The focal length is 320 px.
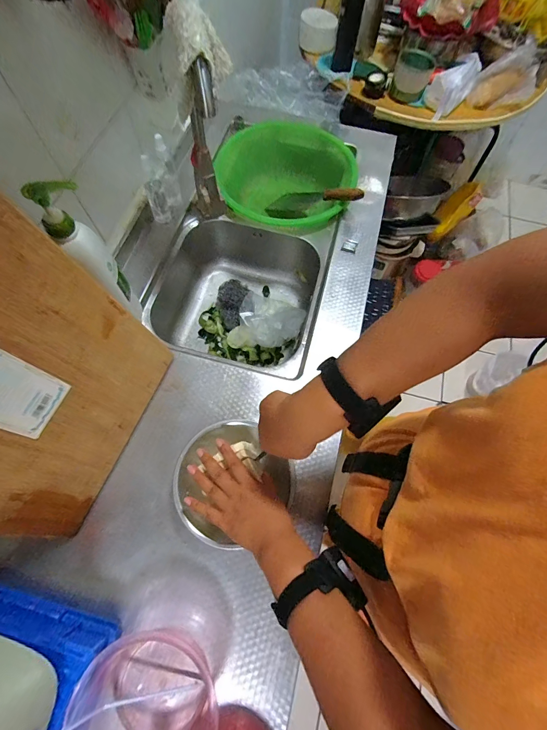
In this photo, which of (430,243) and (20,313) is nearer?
(20,313)

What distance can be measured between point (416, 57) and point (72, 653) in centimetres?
140.9

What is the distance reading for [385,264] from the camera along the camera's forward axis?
56.93 inches

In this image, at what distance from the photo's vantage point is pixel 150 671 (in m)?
0.45

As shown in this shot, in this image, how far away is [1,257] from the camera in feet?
1.15

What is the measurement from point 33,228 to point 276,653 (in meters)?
0.64

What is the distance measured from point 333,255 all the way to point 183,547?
65.7cm

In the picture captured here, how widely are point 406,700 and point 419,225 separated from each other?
1.29 metres

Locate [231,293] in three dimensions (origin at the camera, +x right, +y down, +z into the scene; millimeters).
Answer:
(-113, -191, 866)

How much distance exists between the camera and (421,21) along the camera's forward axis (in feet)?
2.72

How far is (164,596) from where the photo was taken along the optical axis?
1.594 feet

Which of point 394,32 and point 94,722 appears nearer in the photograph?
point 94,722

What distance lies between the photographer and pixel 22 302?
37.7 cm

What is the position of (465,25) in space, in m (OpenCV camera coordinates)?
(0.494, -0.872, 0.834)

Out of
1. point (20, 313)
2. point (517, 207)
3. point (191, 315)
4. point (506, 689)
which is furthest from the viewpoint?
point (517, 207)

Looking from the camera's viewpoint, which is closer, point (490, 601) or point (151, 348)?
point (490, 601)

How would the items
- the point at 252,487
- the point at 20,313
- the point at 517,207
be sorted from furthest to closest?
1. the point at 517,207
2. the point at 252,487
3. the point at 20,313

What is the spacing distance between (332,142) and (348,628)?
3.303ft

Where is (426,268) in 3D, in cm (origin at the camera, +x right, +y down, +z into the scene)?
(66.9, -42.1, 141.3)

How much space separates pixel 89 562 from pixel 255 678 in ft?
0.97

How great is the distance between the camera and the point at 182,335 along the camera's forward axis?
85.0 cm

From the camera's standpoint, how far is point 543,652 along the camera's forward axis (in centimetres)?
15.2

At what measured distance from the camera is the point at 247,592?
0.49m
